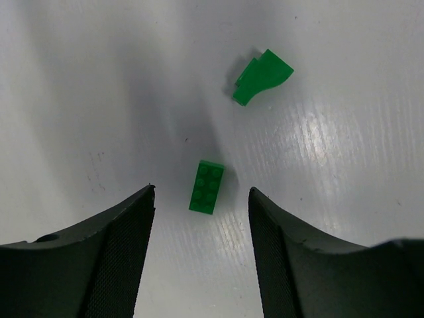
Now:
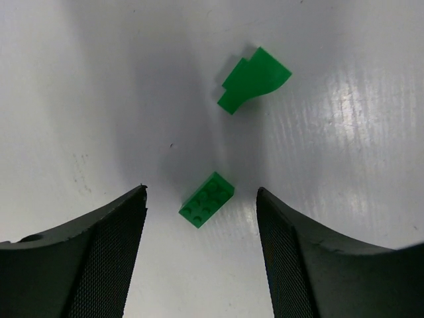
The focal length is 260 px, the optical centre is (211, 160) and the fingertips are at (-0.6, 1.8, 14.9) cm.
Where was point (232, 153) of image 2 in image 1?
[240, 145]
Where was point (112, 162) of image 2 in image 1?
[128, 159]
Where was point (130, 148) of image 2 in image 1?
[146, 144]
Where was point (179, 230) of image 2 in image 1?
[188, 225]
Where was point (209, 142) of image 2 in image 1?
[221, 135]
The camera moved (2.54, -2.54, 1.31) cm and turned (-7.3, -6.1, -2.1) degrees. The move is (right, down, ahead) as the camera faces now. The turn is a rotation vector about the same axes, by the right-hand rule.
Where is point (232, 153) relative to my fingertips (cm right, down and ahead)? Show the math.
In image 1: (240, 145)
Lens distortion: small
With the camera's turn undone = (240, 145) rotated by (7.3, 6.1, 2.1) degrees = (270, 112)
Shift in y = 112 − 153 = -41 px
Pixels from centre = 112 − 160 = -48 px
Depth = (focal length × move down − pixels from centre × move ahead) ÷ shift = (260 × (-2.54) − (-48) × 1.31) ÷ (-41) = (-660.4 − (-62.88)) ÷ (-41) = -597.52 ÷ (-41) = 14.6 cm
Right of the camera = (x − centre x) × depth ÷ focal length = (232 − 211) × 14.6 ÷ 260 = 1.2 cm
Down from the camera = (y − centre y) × depth ÷ focal length = (153 − 160) × 14.6 ÷ 260 = -0.4 cm
Offset = (right, down, depth) − fingertips = (1.2, -0.4, 14.6) − (-0.6, 1.8, 14.9) = (1.8, -2.2, -0.3) cm
Is that point where the fingertips would close? maybe
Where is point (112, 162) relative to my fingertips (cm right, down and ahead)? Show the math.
In image 1: (128, 159)
Lens distortion: small
With the camera's turn undone = (128, 159) rotated by (7.3, 6.1, 2.1) degrees = (158, 124)
Shift in x = 158 − 112 = 46 px
Pixels from centre = 158 − 211 = -53 px
Depth = (focal length × move right − pixels from centre × move ahead) ÷ shift = (260 × 2.54 − (-53) × 1.31) ÷ 46 = (660.4 − (-69.43)) ÷ 46 = 729.83 ÷ 46 = 15.9 cm
Right of the camera = (x − centre x) × depth ÷ focal length = (112 − 211) × 15.9 ÷ 260 = -6.1 cm
Down from the camera = (y − centre y) × depth ÷ focal length = (162 − 160) × 15.9 ÷ 260 = 0.1 cm
Offset = (right, down, depth) − fingertips = (-6.1, 0.1, 15.9) − (-0.6, 1.8, 14.9) = (-5.5, -1.7, 1.0) cm
Is that point where the fingertips would close? no
